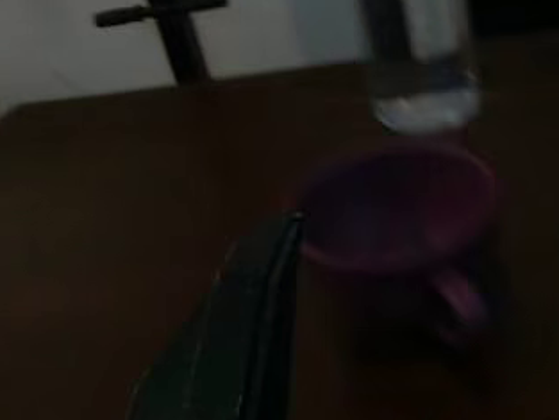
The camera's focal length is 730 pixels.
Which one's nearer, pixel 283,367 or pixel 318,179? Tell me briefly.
Pixel 283,367.
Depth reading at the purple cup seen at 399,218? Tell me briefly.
35.0 centimeters or so.
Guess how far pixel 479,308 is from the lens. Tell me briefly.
Roughly 26.2 centimeters from the viewpoint.
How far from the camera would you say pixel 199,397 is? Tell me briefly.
Its depth is about 7.3 centimeters.
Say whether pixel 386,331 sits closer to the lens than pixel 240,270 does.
nope
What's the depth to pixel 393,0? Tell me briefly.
It's 42.4 centimeters away.
